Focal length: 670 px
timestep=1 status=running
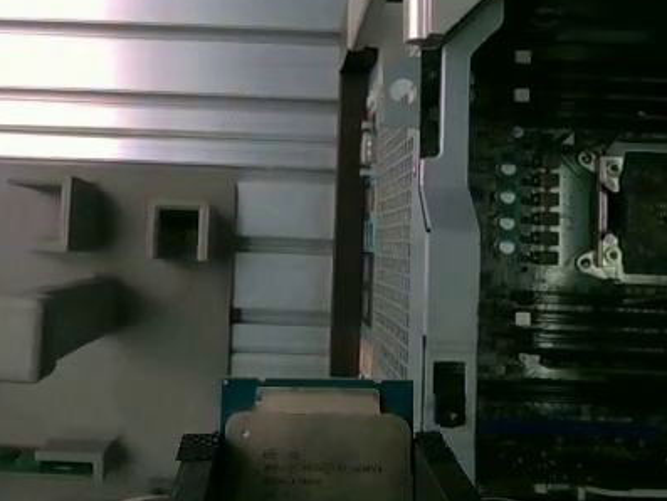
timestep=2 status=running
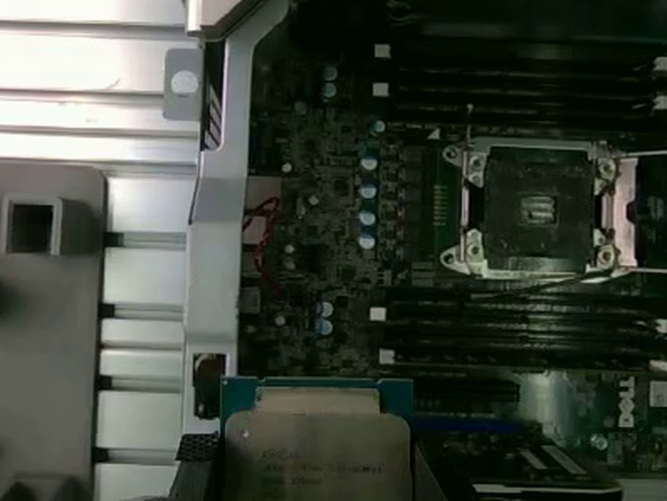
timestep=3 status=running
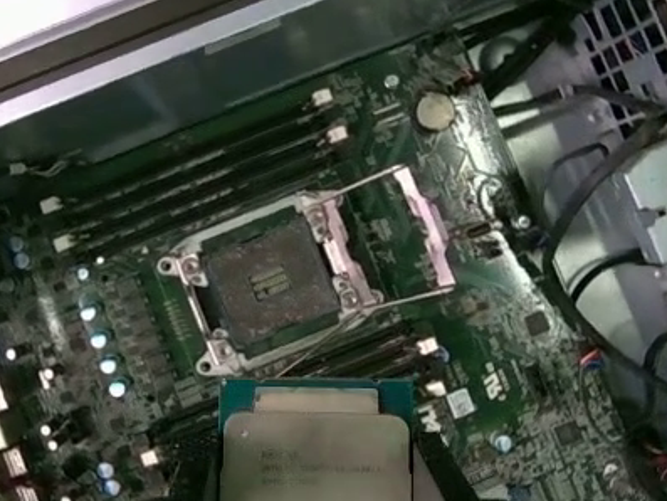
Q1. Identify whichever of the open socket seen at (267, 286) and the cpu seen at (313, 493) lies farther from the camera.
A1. Between the cpu seen at (313, 493) and the open socket seen at (267, 286), the one that lies farther from the camera is the open socket.

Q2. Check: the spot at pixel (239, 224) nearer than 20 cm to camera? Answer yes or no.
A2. no

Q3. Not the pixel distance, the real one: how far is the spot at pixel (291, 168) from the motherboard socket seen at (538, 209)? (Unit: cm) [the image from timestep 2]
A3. From the spot at pixel (291, 168) to the motherboard socket seen at (538, 209) it is 13.3 cm.

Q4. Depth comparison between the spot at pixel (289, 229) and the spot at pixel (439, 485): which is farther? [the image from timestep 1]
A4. Seen from the camera, of the spot at pixel (289, 229) and the spot at pixel (439, 485) the further one is the spot at pixel (289, 229).

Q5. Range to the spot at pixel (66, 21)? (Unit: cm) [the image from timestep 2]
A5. From where the picture was taken, the spot at pixel (66, 21) is about 36.2 cm away.

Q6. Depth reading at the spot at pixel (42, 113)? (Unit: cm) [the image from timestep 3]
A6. The spot at pixel (42, 113) sits 19.7 cm from the camera.

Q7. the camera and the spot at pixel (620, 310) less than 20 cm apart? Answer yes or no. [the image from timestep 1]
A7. no

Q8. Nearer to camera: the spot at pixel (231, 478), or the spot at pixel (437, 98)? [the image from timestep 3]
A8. Comparing how far the spot at pixel (231, 478) and the spot at pixel (437, 98) are from the camera, the nearer is the spot at pixel (231, 478).

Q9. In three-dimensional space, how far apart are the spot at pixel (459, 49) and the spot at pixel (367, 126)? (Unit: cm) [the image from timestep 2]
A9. The spot at pixel (459, 49) and the spot at pixel (367, 126) are 6.5 cm apart.

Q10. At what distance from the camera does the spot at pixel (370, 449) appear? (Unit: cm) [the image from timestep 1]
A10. The camera sees the spot at pixel (370, 449) at a depth of 15.5 cm.

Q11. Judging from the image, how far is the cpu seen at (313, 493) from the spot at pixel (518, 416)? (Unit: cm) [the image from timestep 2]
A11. The spot at pixel (518, 416) lies at a distance from the cpu seen at (313, 493) of about 23.6 cm.

